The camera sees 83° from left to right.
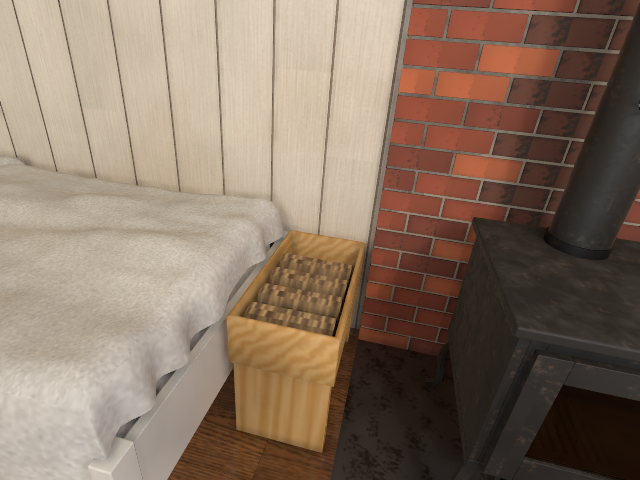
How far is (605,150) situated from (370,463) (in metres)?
1.027

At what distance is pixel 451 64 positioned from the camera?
1044mm

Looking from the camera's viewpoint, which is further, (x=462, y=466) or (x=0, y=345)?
(x=462, y=466)

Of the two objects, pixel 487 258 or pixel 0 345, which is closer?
pixel 0 345

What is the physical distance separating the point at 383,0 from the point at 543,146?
64.7cm

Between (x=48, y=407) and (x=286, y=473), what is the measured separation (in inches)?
27.49

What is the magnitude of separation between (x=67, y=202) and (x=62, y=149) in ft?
1.786

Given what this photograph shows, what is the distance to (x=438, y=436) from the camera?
1173 mm

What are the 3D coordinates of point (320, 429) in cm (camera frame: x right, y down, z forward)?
(0.1, 55.3, 105.2)

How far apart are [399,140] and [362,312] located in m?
0.709

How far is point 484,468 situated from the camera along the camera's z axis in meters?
0.789

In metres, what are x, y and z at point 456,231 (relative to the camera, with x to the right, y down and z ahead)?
(0.474, -0.030, 1.253)

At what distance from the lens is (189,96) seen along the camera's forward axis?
133.4 cm

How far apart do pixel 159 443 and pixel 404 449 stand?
29.21 inches

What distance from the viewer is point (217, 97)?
131.2cm

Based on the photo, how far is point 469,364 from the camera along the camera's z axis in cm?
92.5

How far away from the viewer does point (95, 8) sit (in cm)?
127.3

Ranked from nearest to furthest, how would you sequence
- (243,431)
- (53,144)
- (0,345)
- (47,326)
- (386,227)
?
1. (0,345)
2. (47,326)
3. (243,431)
4. (386,227)
5. (53,144)

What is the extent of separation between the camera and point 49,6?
130.7 cm

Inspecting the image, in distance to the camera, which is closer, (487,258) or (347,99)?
(487,258)

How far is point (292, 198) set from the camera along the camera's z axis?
1.417 meters

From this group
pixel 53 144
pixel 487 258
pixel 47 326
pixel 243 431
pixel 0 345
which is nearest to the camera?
pixel 0 345

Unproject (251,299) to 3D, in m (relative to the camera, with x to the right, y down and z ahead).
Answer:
(-0.201, 0.175, 1.060)
